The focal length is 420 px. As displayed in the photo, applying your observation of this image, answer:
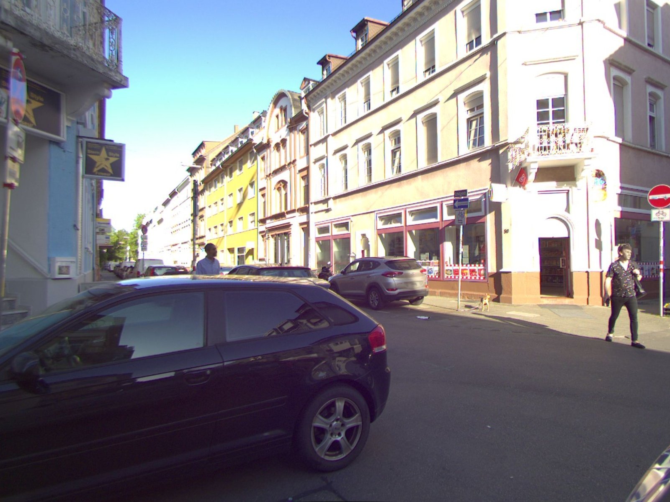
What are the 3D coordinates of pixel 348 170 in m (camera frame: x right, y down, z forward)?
(0.75, -4.18, 22.36)

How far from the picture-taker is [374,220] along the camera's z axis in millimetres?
20238

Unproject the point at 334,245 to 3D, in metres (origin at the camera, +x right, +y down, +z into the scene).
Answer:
(-0.01, -0.30, 23.86)

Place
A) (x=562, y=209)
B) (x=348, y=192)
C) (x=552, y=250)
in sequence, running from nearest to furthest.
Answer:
(x=562, y=209) → (x=552, y=250) → (x=348, y=192)

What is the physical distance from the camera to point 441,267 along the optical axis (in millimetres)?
16302

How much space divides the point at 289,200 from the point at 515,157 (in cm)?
1862

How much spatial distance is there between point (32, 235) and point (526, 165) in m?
13.0

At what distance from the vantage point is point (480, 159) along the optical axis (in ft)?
47.5

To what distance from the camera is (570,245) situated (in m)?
13.2

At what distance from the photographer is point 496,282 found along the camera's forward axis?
13.9 m

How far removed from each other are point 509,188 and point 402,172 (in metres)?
5.72

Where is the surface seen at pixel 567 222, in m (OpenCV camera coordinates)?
(7.42, -0.86, 13.08)

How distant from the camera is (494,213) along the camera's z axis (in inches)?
550

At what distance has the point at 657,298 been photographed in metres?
13.6

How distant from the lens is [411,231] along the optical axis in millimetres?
18065

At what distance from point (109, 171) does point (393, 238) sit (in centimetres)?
1502

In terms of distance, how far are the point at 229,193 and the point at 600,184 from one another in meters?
37.1

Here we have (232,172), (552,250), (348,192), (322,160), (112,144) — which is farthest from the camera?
(232,172)

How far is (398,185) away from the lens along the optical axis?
1859cm

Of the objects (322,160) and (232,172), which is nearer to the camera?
(322,160)

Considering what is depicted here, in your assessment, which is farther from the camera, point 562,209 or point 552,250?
point 552,250

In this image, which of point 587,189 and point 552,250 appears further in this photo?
point 552,250

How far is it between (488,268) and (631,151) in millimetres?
5935
